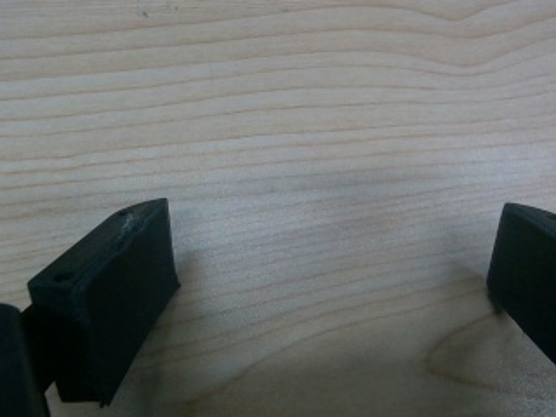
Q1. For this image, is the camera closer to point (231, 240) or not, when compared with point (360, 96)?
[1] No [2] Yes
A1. 2

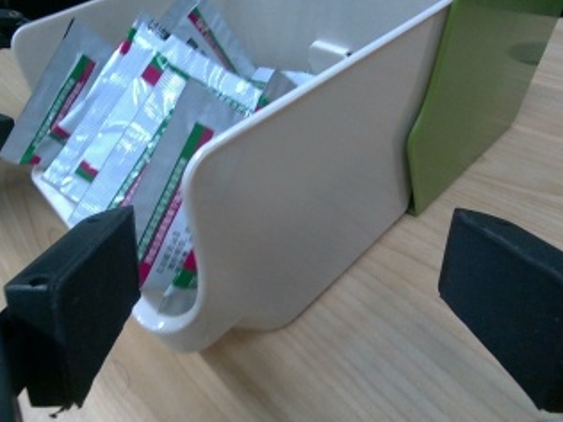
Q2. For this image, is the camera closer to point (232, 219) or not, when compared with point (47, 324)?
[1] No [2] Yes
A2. 1

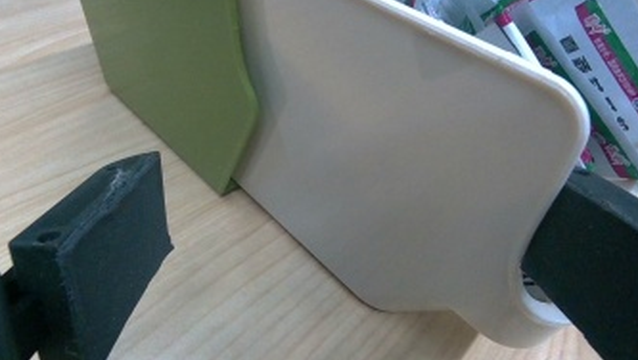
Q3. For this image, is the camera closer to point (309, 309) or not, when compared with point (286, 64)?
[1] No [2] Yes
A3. 1

